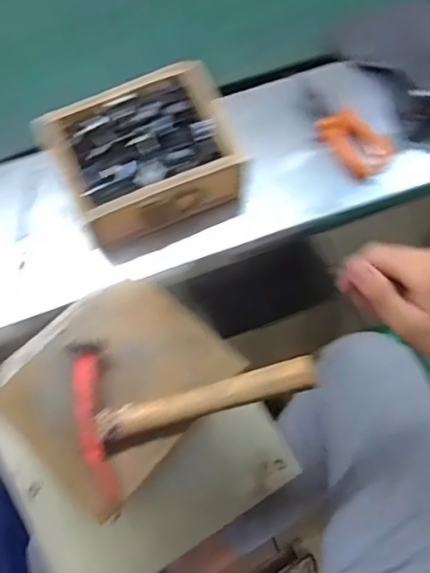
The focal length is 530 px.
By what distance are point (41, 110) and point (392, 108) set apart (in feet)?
1.517

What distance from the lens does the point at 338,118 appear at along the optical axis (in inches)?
23.27

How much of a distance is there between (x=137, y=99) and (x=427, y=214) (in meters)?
0.852

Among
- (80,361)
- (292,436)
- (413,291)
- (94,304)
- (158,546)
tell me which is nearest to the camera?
(413,291)

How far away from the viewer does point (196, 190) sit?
0.560m

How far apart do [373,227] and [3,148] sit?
0.855 meters

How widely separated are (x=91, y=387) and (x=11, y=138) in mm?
417

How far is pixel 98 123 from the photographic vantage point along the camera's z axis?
0.569 m

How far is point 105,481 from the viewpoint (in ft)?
1.426

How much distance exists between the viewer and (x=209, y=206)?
59.0cm

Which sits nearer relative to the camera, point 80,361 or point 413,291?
point 413,291

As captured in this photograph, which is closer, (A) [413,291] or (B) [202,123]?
(A) [413,291]

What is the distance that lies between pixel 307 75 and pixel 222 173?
203 millimetres

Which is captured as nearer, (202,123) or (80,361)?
(80,361)

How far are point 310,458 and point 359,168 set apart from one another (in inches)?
14.00

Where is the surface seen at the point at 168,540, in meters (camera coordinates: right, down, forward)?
(-0.049, 0.266, 0.548)

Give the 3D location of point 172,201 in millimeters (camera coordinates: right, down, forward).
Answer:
(-45, -88, 556)

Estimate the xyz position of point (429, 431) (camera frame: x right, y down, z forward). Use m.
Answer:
(0.243, 0.165, 0.602)

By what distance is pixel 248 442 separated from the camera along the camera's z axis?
0.587 metres

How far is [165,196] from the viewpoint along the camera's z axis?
54.7 centimetres

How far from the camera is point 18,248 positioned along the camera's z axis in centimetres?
58.0

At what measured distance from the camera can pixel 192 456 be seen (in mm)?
566

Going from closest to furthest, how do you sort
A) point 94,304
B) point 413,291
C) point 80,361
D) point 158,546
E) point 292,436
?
point 413,291
point 80,361
point 94,304
point 158,546
point 292,436
